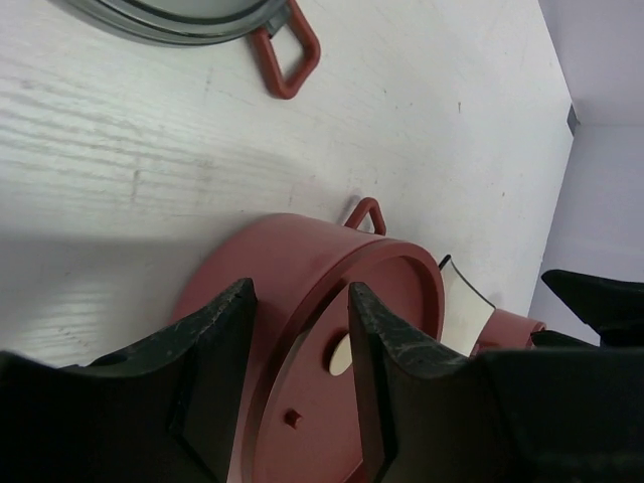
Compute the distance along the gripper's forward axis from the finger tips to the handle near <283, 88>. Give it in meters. 0.096
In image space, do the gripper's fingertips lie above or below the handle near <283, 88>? below
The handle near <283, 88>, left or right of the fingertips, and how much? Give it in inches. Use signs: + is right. -0.4
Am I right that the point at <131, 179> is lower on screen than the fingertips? no
